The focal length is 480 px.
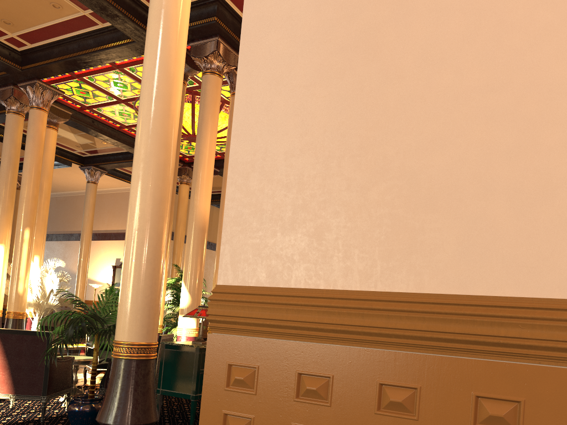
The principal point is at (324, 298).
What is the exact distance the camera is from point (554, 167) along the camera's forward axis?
148 cm

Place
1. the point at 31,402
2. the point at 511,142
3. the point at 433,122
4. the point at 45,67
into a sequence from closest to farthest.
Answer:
the point at 511,142, the point at 433,122, the point at 31,402, the point at 45,67

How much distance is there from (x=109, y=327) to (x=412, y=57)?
3823 millimetres

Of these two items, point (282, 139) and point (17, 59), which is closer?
point (282, 139)

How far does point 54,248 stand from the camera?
22648 mm

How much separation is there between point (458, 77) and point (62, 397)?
623cm

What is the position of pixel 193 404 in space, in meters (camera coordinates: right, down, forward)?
(-1.31, 1.10, 4.99)

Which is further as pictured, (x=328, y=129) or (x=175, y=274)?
(x=175, y=274)

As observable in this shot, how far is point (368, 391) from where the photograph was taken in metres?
1.67

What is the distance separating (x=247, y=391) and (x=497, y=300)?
0.98 m

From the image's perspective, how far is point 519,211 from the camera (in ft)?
4.97

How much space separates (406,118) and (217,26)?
7577mm

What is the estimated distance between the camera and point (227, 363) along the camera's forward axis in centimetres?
192

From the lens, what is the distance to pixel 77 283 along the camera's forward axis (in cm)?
1646

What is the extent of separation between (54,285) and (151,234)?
8.91 metres

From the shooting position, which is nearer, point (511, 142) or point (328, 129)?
point (511, 142)

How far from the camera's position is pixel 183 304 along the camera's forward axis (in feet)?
26.9

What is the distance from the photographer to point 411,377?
5.26ft

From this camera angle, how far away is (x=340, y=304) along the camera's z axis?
1728 millimetres

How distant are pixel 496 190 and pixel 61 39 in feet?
34.3

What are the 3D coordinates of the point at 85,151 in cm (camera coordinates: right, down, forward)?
(-787, -486, 1592)

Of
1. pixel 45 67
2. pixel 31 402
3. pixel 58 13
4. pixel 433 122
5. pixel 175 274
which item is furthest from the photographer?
pixel 175 274

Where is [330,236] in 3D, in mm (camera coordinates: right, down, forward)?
(32, -232, 1793)
